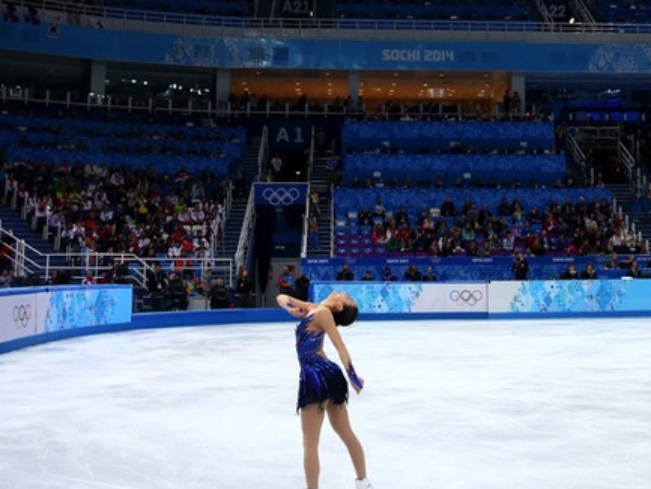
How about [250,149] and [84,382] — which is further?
[250,149]

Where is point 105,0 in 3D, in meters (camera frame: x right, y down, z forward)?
(-10.85, -12.03, 43.73)

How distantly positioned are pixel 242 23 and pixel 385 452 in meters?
36.4

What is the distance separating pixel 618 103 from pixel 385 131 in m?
15.0

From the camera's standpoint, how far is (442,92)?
150ft

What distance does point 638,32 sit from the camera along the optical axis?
1679 inches

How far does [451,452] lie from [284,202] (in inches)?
988

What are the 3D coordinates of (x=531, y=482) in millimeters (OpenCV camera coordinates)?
(1501, 1732, 6461)

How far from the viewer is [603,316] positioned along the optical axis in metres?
24.1

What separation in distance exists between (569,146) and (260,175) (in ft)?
46.0

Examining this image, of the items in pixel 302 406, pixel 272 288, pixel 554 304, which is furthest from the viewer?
pixel 272 288

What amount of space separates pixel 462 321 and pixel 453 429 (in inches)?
596

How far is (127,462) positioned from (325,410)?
2.32 metres

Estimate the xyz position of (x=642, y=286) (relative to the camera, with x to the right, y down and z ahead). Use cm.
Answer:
(871, 116, 2442)

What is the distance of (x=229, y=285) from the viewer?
25.2m

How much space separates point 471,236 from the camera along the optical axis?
93.0 ft

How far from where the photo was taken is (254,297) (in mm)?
26264

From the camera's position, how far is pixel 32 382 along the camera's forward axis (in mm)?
11678

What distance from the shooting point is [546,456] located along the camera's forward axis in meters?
7.32

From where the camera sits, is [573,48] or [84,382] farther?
[573,48]

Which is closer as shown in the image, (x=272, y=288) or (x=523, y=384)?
(x=523, y=384)

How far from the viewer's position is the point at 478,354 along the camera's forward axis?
1508 centimetres

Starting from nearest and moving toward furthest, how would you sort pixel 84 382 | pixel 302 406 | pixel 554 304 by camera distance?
pixel 302 406 → pixel 84 382 → pixel 554 304
